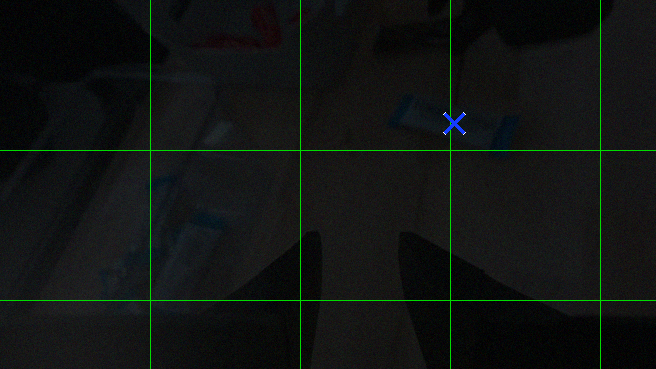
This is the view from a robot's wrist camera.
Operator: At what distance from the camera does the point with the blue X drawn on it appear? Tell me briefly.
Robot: 25.0 centimetres or so.
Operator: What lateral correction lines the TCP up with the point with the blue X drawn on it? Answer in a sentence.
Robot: It comes to 8.2 centimetres right.
